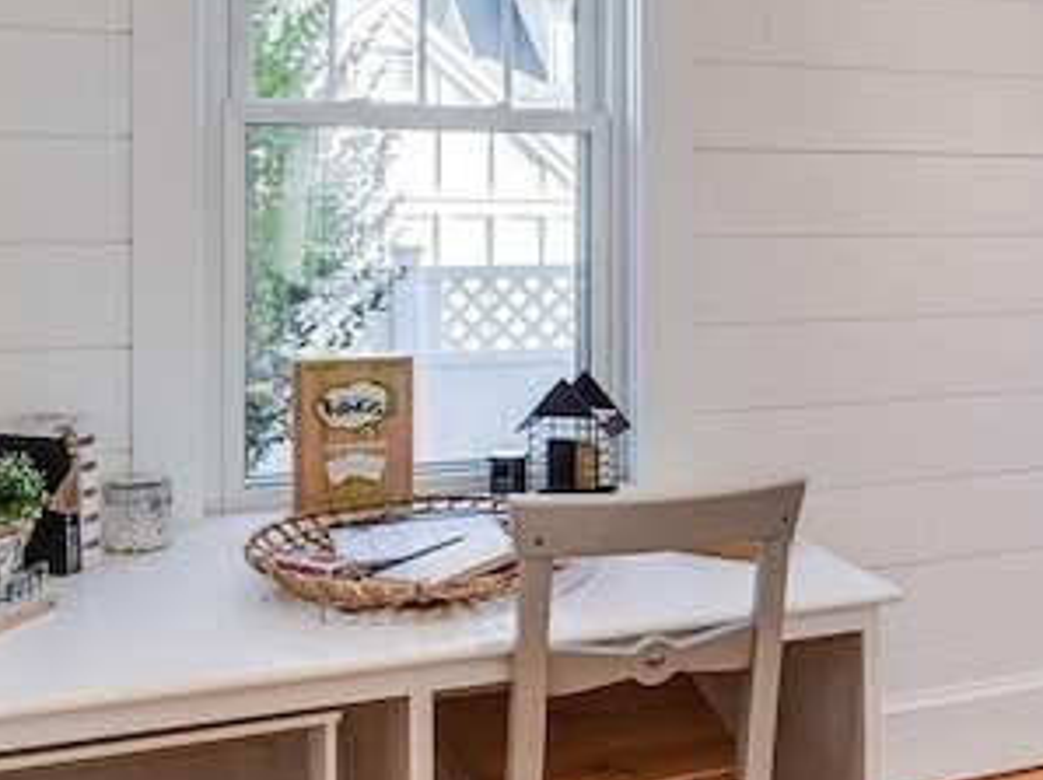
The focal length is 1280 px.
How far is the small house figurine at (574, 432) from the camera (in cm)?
225.0
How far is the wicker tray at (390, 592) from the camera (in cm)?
178.9
